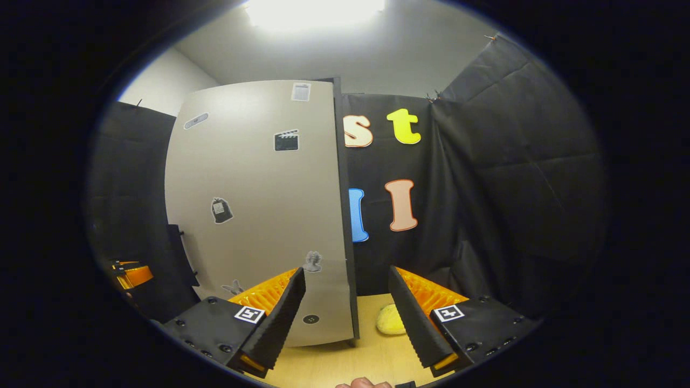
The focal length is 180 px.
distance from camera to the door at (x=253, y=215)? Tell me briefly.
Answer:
Roughly 313 mm.
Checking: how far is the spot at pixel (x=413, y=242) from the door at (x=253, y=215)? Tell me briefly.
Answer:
Roughly 886 mm in a straight line.
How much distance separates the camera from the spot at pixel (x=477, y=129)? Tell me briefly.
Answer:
Depth: 560 mm.
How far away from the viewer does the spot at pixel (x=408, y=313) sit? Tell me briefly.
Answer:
It's 81 mm away.
